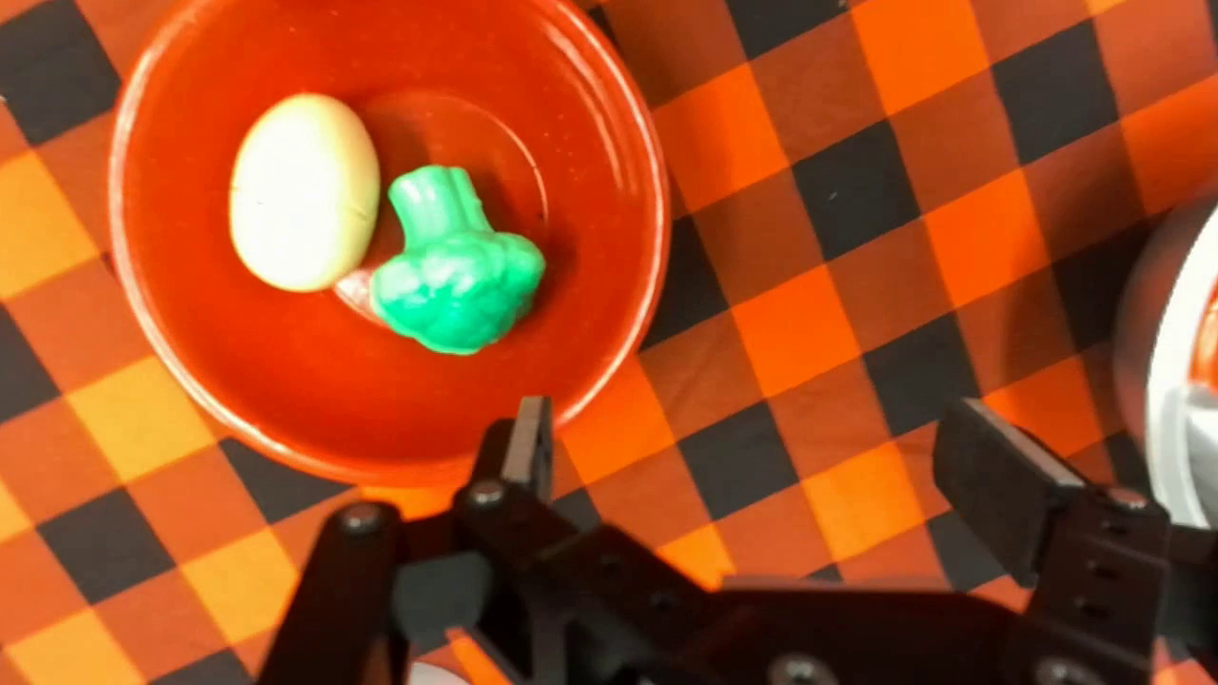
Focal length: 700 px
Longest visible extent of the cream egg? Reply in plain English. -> Around 6.3 cm, longest side.
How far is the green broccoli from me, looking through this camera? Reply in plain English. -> It's roughly 21.6 cm from the lens.
